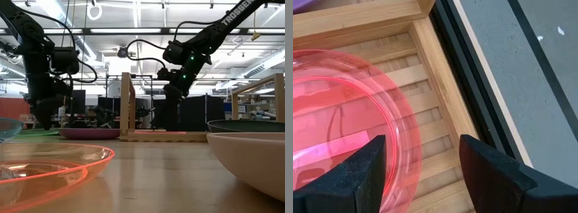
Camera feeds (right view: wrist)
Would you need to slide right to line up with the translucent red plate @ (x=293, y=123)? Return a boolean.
false
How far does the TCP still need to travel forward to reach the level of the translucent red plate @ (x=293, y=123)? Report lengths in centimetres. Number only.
6.2
